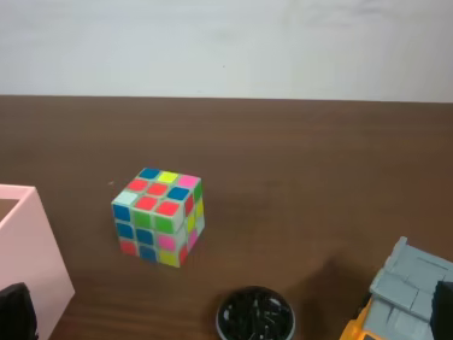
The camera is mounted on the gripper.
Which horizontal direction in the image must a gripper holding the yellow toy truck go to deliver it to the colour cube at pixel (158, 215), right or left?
Left
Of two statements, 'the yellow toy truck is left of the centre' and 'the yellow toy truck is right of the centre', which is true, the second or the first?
The second
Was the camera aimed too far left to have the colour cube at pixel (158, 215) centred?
No
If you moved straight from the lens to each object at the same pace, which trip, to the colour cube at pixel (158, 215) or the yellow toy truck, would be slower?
The colour cube
